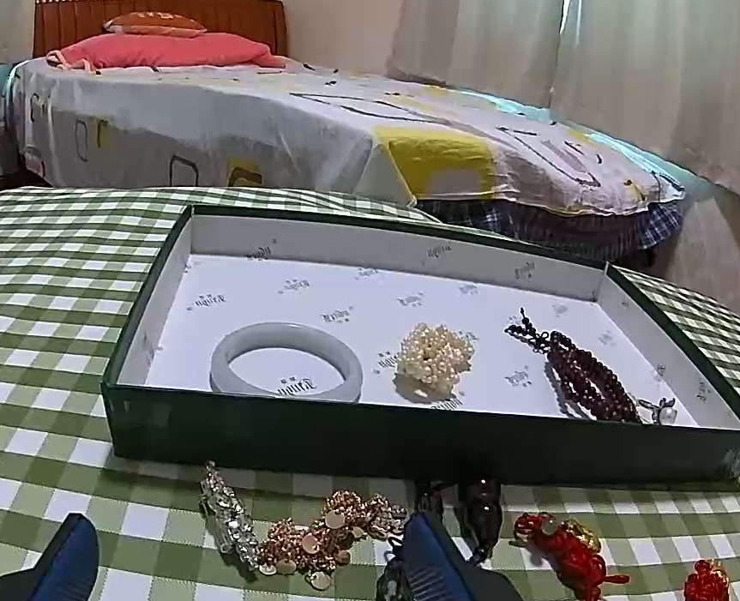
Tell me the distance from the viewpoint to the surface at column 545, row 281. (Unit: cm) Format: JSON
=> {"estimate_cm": 40.6}
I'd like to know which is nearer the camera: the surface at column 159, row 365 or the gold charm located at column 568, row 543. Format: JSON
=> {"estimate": "gold charm located at column 568, row 543"}
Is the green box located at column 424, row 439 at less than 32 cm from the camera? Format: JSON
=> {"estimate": true}
